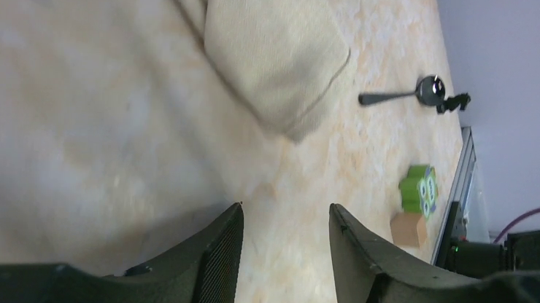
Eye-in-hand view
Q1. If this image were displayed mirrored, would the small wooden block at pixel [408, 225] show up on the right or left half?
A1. left

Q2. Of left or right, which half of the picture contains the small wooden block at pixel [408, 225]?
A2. right

